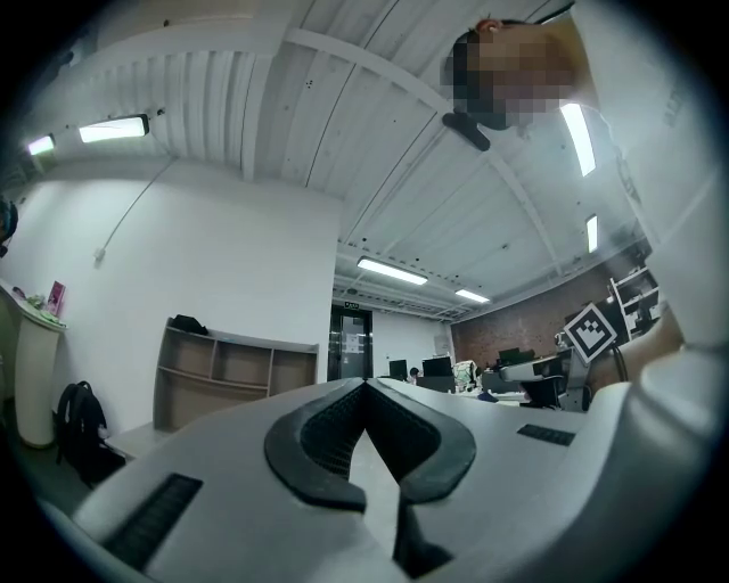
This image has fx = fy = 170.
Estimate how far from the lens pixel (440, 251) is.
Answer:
8.2 ft
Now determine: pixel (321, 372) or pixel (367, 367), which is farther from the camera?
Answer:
pixel (367, 367)
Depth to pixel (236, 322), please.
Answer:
2.9 ft
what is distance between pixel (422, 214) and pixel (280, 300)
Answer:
5.9 ft
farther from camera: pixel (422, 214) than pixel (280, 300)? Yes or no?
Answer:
yes
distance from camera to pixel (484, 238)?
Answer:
7.1 ft
